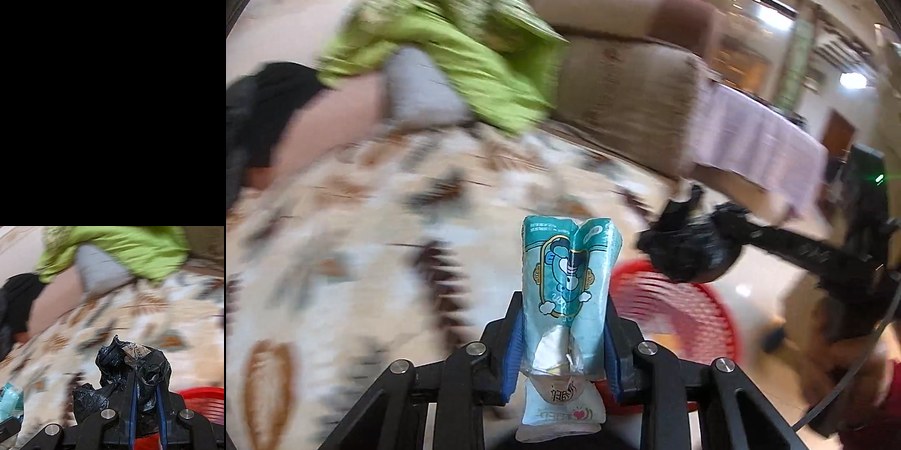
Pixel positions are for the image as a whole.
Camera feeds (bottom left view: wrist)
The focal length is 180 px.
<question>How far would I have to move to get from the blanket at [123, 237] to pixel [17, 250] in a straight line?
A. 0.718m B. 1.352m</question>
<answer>A. 0.718m</answer>
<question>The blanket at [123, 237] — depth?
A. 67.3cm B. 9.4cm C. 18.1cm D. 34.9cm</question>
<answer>A. 67.3cm</answer>
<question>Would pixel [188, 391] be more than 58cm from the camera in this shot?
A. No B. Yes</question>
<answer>A. No</answer>
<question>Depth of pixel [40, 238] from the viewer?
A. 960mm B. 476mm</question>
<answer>A. 960mm</answer>
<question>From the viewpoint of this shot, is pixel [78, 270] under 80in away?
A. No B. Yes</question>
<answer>B. Yes</answer>
